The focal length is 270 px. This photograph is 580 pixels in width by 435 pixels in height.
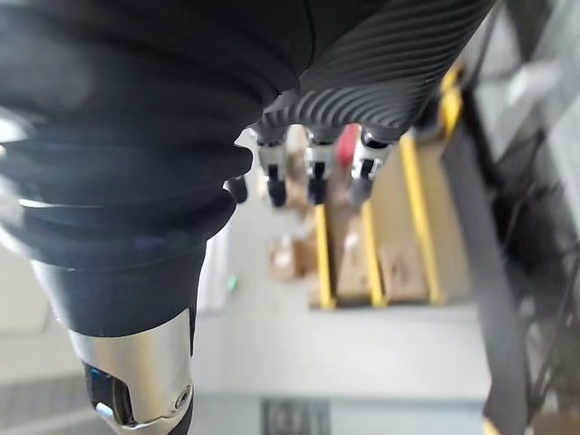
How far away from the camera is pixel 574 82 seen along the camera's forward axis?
3.480ft

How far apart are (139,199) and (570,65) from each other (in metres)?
1.676

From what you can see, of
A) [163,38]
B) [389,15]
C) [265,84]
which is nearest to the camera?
[163,38]

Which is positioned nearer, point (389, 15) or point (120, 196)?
point (120, 196)

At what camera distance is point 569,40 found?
1034 millimetres

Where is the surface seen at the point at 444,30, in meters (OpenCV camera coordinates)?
(0.074, -0.091, 0.125)

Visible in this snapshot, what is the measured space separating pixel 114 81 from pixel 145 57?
0.053ft

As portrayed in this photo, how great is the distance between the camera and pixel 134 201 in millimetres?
91

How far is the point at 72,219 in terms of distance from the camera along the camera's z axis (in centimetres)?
12.8

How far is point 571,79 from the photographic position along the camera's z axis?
1074 millimetres

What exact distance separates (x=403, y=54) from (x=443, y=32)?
0.033m

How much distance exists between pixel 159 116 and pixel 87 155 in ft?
0.074

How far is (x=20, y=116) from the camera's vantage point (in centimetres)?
6.3

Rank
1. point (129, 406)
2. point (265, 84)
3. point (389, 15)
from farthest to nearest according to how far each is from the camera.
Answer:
point (129, 406)
point (389, 15)
point (265, 84)

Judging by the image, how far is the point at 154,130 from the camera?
0.079m

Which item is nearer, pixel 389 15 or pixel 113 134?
pixel 113 134

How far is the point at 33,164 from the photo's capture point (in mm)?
74

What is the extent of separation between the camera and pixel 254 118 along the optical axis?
80 millimetres

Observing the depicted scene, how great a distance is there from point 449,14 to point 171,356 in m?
0.261

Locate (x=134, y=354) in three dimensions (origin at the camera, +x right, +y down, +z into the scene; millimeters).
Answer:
(-98, 83, 182)

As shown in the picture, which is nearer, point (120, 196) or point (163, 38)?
point (163, 38)

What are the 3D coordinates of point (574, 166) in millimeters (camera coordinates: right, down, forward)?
(1247, -273, 1150)
